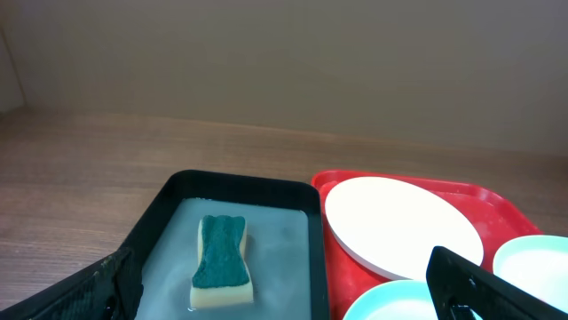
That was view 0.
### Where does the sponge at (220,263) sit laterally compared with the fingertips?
left by 5.8 cm

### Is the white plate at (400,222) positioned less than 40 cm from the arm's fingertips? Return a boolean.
true

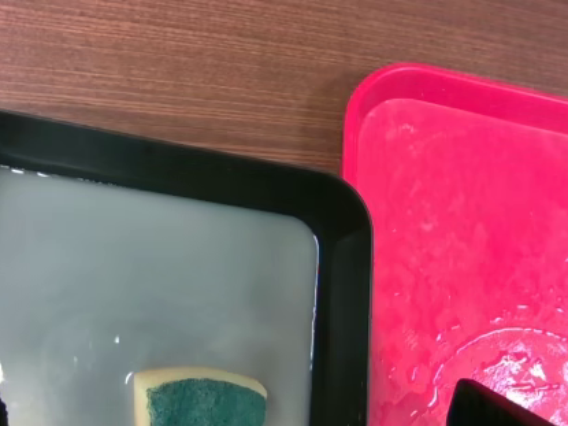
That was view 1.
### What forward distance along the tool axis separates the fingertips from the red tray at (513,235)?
~15.9 cm

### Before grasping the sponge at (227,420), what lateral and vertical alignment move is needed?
right by 0.1 cm / down by 6.1 cm

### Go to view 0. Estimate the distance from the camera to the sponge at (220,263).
~26.3 cm

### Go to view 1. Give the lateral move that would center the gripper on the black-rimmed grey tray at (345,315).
right by 5.2 cm

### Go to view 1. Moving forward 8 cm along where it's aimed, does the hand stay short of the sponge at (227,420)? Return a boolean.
false

